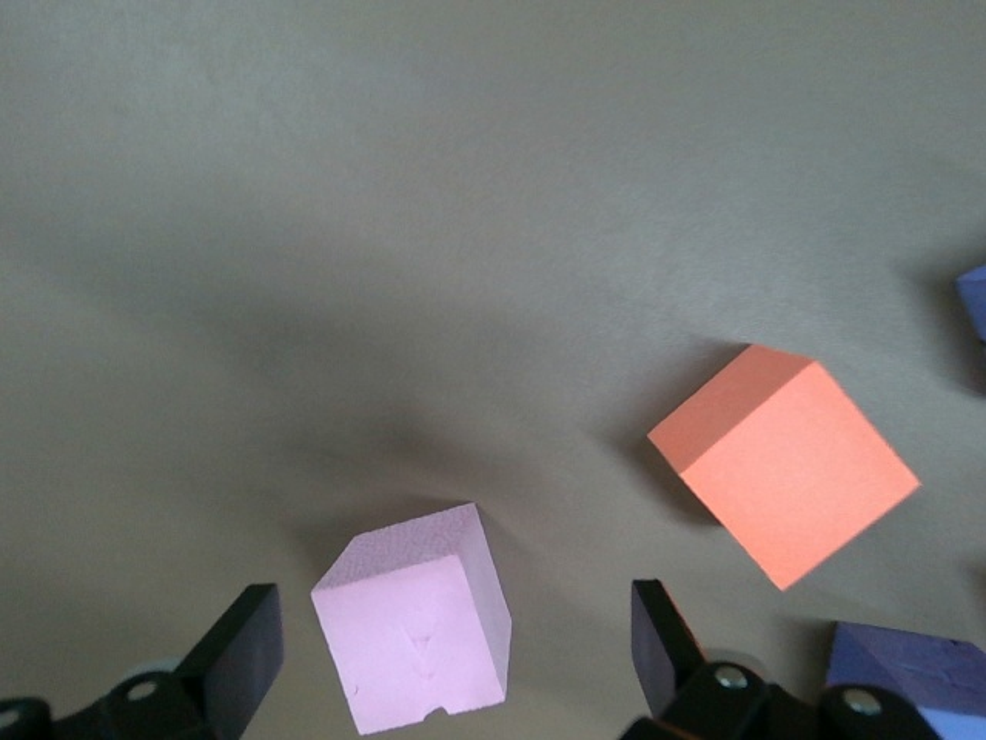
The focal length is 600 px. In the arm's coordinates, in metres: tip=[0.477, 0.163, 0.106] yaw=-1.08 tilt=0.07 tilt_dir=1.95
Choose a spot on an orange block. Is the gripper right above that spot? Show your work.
Orange block: pixel (786, 463)
Where the gripper would land: (487, 476)
Gap right in the image ≈ 0.110 m
Gap up in the image ≈ 0.022 m
Image right, in the arm's axes = (cos(yaw), sin(yaw)) = (cos(-1.08), sin(-1.08)) = (0.471, -0.882)
Image up, in the arm's axes = (-sin(yaw), cos(yaw)) = (0.882, 0.471)
Move = gap right · image right + gap up · image up = 0.110 · (0.471, -0.882) + 0.022 · (0.882, 0.471) = (0.071, -0.087) m
New position = tip + move = (0.477, 0.163) + (0.071, -0.087) = (0.548, 0.076) m
Distance to move = √(0.071² + (-0.087)²) = 0.112 m
Lined up (within 0.02 m)? 0.112 ≥ 0.02, so no
